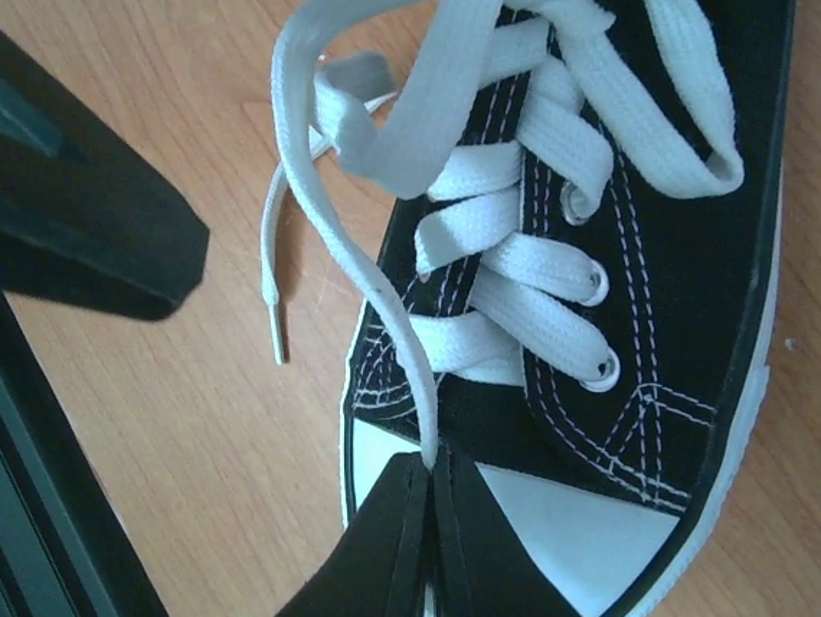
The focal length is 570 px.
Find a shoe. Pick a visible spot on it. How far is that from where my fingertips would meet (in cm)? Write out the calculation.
Where the fingertips would meet: pixel (428, 477), depth ~ 9.5 cm
Shoe: pixel (571, 289), depth ~ 10.6 cm
Ahead = object depth - fingertip depth = 10.6 - 9.5 = 1.1 cm
Right of the fingertips ~ 2.7 cm
Down from the fingertips ~ -3.2 cm
Distance = sqrt(ahead**2 + right**2 + down**2) = sqrt(1.1**2 + 2.7**2 + (-3.2)**2) = 4.3 cm
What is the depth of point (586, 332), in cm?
10.6
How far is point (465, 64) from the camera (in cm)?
7.5
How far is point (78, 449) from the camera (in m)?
0.20
